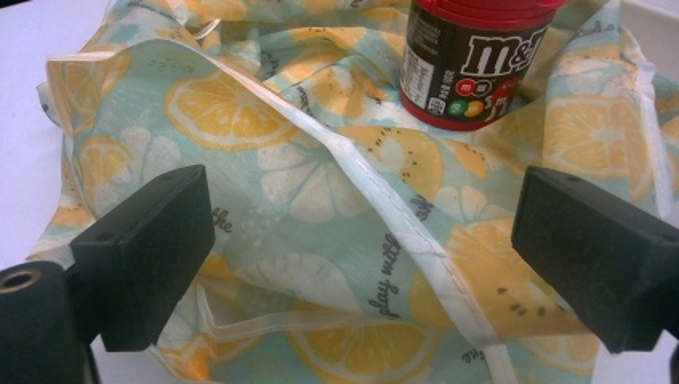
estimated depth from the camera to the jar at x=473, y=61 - 15.6 cm
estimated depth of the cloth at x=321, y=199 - 10.0 cm
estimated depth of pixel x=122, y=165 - 11.5 cm
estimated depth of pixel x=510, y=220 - 13.3 cm
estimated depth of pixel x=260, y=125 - 11.2 cm
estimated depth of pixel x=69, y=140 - 12.4 cm
